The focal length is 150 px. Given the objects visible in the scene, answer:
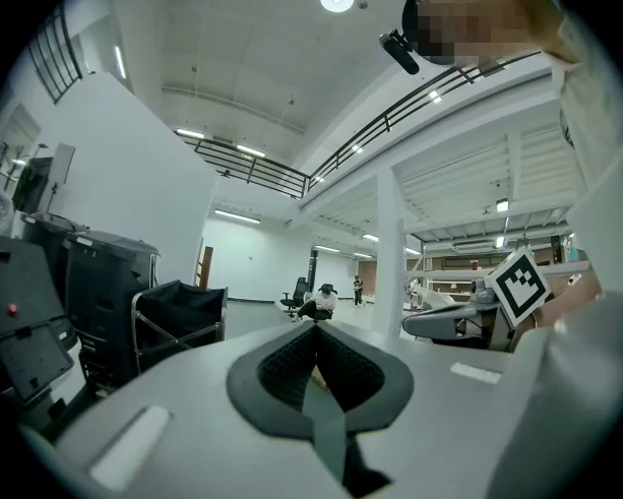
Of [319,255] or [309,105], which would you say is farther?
[319,255]

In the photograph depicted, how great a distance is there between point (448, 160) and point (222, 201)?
14.847 feet

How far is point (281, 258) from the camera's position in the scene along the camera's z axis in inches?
183.04

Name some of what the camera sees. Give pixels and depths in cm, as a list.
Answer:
- railed mezzanine [254, 168]: 337.8 cm

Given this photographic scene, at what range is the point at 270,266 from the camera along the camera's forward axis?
4.475 m

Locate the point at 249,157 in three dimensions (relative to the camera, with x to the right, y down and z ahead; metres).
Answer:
(-1.623, -2.398, 3.489)

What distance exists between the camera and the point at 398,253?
54.50 inches

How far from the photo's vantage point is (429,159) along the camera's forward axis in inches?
51.08

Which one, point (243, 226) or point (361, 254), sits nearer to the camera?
point (243, 226)

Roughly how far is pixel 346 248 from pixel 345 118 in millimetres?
4229

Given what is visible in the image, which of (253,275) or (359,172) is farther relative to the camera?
(253,275)

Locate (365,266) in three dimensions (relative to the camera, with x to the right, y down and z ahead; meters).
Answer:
(2.285, 0.741, 6.284)

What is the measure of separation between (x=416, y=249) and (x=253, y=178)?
5.558 m

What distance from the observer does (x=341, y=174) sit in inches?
90.29

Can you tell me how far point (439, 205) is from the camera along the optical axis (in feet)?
8.235

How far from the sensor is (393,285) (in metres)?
1.336

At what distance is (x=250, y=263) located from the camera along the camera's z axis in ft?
13.784

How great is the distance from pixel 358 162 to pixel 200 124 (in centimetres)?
613.7
